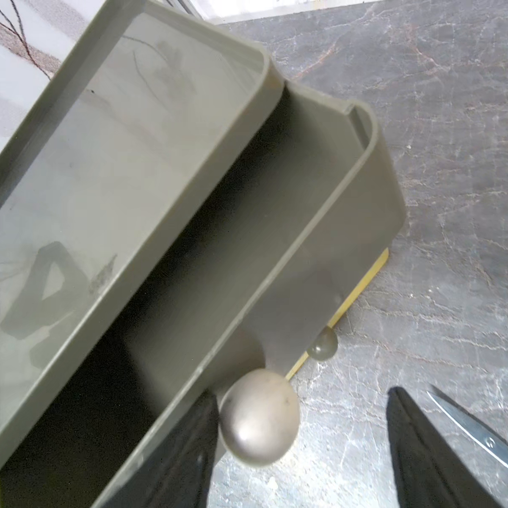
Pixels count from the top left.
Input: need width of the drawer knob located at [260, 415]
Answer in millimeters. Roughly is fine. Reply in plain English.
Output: The physical width of the drawer knob located at [260, 415] comes out to 25 millimetres.
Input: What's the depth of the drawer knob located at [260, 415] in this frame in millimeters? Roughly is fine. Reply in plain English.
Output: The camera sees the drawer knob located at [260, 415] at a depth of 86 millimetres.
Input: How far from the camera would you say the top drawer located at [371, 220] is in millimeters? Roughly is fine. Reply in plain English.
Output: The camera is separated from the top drawer located at [371, 220] by 101 millimetres.
